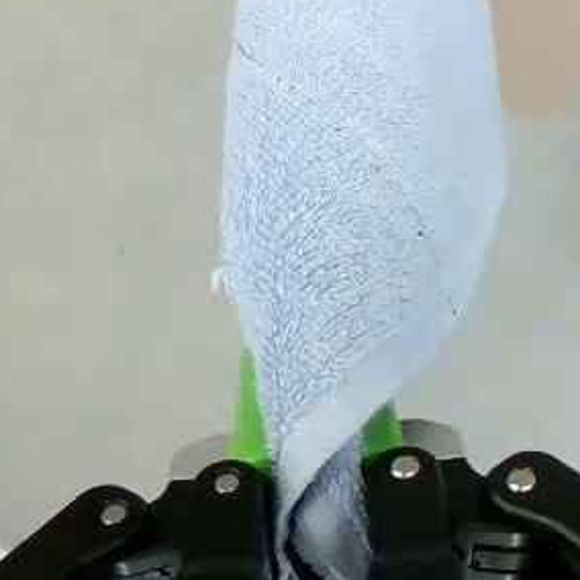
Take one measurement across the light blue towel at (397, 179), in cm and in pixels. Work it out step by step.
Actual size: about 5.8 cm
Edges: (224, 171), (503, 184)
Apparent size = sqrt((503 - 224)^2 + (184 - 171)^2) = 279 px
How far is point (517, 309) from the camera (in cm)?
150.9
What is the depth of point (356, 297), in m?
0.126
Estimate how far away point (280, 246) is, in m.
0.133
